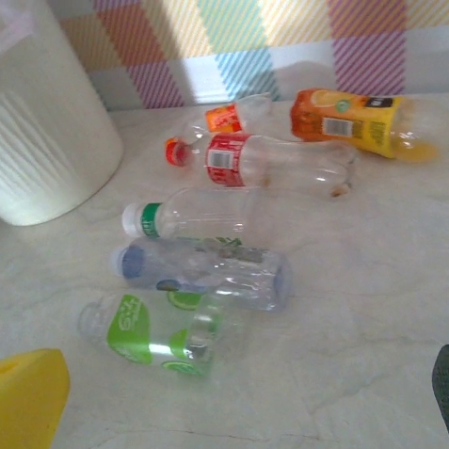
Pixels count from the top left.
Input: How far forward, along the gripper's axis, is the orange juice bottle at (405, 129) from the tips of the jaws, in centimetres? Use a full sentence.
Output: The remaining forward travel before the fingers are even with the orange juice bottle at (405, 129) is 30.9 centimetres.
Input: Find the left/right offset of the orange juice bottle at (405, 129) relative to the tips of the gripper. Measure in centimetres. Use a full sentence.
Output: To line the gripper up with the orange juice bottle at (405, 129), it needs to move 15.8 centimetres to the right.
